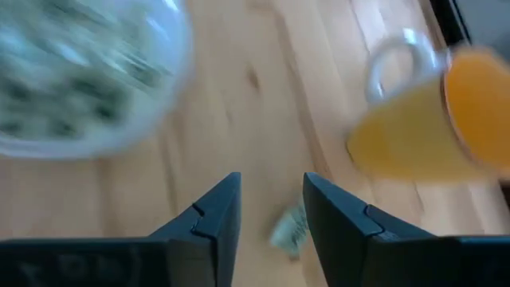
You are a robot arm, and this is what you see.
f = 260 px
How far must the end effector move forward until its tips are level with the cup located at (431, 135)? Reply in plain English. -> The cup located at (431, 135) lies ahead of the gripper tips, along the gripper axis, by 5 centimeters.
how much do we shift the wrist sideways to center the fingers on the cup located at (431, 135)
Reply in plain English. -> In the left-right direction, the cup located at (431, 135) is displaced from the claw by 10 centimeters to the right.
